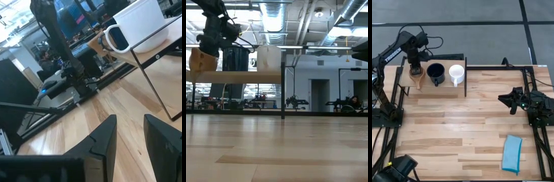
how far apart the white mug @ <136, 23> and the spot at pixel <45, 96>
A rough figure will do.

approximately 0.91 m

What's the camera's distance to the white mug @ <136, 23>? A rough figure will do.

approximately 0.29 m

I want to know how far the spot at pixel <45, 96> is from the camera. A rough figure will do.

approximately 1.10 m

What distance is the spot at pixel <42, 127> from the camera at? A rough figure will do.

approximately 0.75 m

